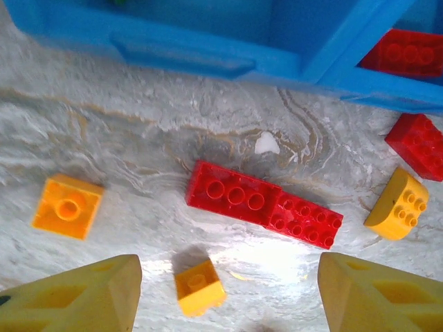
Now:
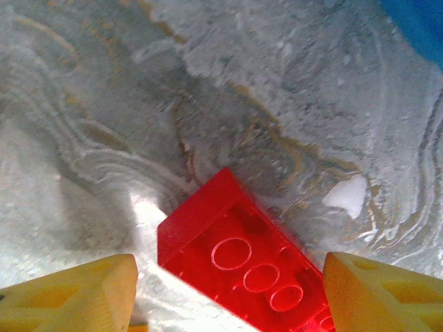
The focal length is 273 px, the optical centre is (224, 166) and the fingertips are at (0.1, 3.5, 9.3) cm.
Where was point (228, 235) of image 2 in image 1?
[210, 181]
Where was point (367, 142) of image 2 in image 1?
[256, 116]
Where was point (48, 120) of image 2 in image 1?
[123, 175]
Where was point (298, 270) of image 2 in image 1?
[256, 186]
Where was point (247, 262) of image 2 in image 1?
[224, 191]
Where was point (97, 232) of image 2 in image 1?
[162, 215]
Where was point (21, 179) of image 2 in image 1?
[124, 204]
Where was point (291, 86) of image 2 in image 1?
[205, 114]
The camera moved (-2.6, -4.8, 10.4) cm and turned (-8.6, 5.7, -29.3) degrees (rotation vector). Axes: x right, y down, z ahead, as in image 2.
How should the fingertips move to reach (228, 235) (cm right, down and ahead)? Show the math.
Same point in image 1: (210, 181)
Lens distortion: small
Without the rotation = (210, 181) rotated by (8.6, -5.7, 29.3) degrees = (188, 126)
Shift in y = 126 - 235 = -109 px
Pixels from centre = 126 - 166 = -40 px
Depth = (focal length · move down - pixels from centre · move ahead) / shift = (273 · (-4.8) - (-40) · 10.4) / (-109) = (-1310.4 - (-416)) / (-109) = -894.4 / (-109) = 8.2 cm
Right of the camera = (x - centre x) · depth / focal length = (228 - 224) · 8.2 / 273 = 0.1 cm
Down from the camera = (y - centre y) · depth / focal length = (235 - 166) · 8.2 / 273 = 2.1 cm
From the fingertips = (right, down, depth) - fingertips = (0.1, 2.1, 8.2) - (0.1, 3.5, 9.3) = (0.0, -1.4, -1.1) cm
Between the fingers? maybe
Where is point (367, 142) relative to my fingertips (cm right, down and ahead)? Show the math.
Same point in image 1: (256, 116)
Lens distortion: small
Without the rotation = (256, 116) rotated by (8.6, -5.7, 29.3) degrees = (262, 91)
Shift in x = 262 - 367 = -105 px
Pixels from centre = 262 - 224 = 38 px
Depth = (focal length · move right - pixels from centre · move ahead) / shift = (273 · (-2.6) - 38 · 10.4) / (-105) = (-709.8 - 395.2) / (-105) = -1105 / (-105) = 10.5 cm
Right of the camera = (x - centre x) · depth / focal length = (367 - 224) · 10.5 / 273 = 5.5 cm
Down from the camera = (y - centre y) · depth / focal length = (142 - 166) · 10.5 / 273 = -0.9 cm
From the fingertips = (right, down, depth) - fingertips = (5.5, -0.9, 10.5) - (0.1, 3.5, 9.3) = (5.4, -4.4, 1.2) cm
Between the fingers? no
